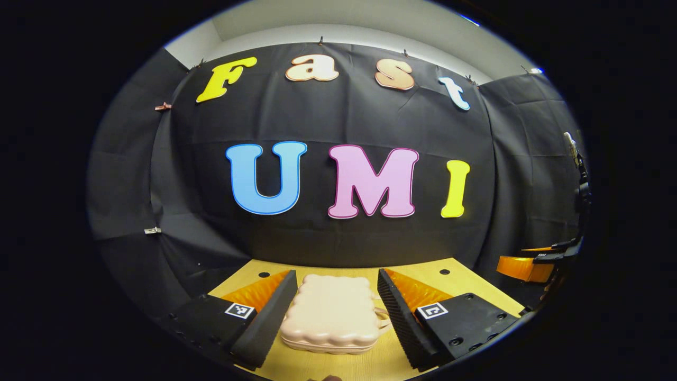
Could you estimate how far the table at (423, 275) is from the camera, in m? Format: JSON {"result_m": 0.604}
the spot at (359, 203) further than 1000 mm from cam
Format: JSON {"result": false}
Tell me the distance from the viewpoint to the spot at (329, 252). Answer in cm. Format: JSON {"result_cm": 68.6}
